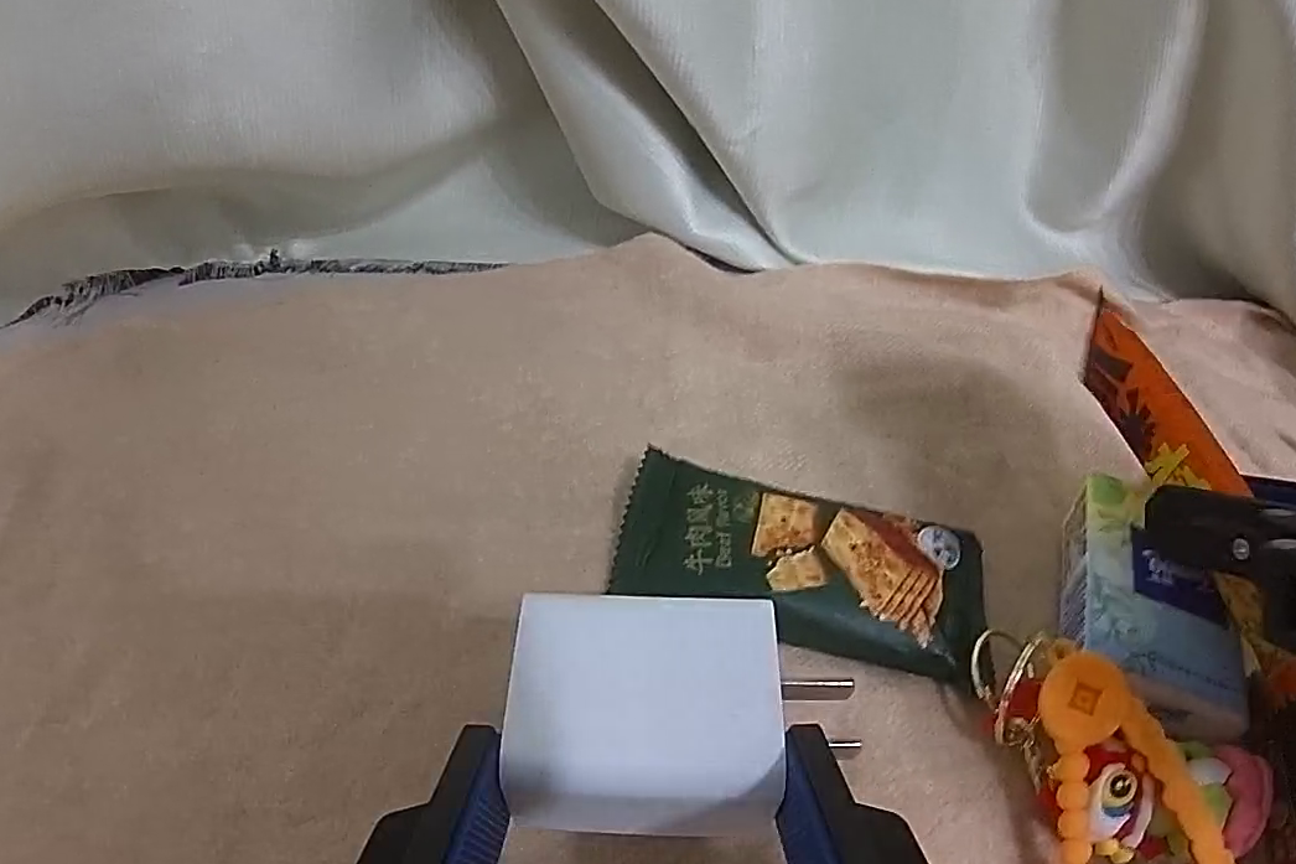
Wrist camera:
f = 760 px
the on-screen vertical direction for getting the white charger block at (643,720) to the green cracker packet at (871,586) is up
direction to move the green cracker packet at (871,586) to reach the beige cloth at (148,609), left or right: left
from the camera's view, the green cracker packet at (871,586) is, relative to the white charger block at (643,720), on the right.
